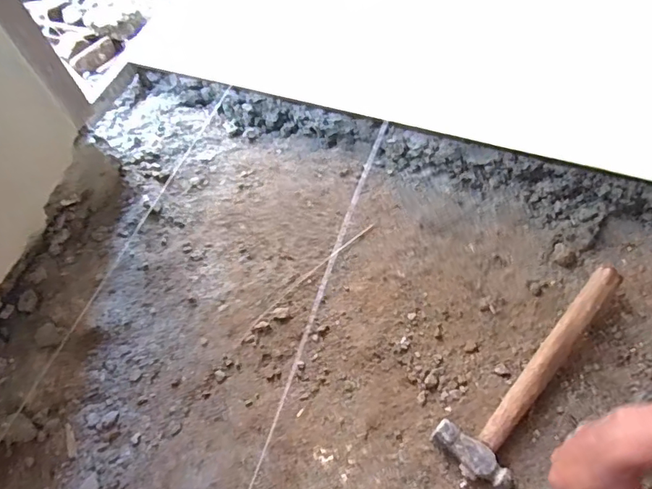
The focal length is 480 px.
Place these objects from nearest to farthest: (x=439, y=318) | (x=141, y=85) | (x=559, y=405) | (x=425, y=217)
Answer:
(x=559, y=405), (x=439, y=318), (x=425, y=217), (x=141, y=85)

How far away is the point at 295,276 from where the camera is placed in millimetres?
720

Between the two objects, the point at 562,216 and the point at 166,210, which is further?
the point at 166,210

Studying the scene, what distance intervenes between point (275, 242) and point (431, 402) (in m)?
0.329

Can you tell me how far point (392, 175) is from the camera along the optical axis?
2.614 feet

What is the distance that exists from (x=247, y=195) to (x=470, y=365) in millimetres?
432

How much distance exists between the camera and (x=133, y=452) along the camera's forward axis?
0.612m

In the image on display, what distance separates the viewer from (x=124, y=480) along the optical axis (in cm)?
59.7

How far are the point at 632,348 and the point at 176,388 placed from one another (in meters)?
0.607

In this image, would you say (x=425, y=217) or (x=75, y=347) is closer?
(x=75, y=347)

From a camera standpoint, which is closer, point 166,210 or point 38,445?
point 38,445

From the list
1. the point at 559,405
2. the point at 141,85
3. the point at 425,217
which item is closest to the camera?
the point at 559,405

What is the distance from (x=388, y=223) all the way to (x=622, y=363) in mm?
376

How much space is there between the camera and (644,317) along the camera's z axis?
2.086 feet

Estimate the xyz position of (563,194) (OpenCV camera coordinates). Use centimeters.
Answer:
(36.5, -7.7, 72.2)

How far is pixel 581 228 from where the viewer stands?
0.694 m

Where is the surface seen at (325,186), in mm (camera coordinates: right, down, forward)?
(0, -94, 790)

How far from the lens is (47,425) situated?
2.066ft

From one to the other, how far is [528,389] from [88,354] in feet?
1.893

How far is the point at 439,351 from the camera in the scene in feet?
2.104

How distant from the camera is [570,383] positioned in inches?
23.58

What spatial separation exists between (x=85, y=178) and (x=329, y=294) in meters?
0.409

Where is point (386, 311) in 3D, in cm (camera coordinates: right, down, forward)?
(8.7, 9.6, 68.3)
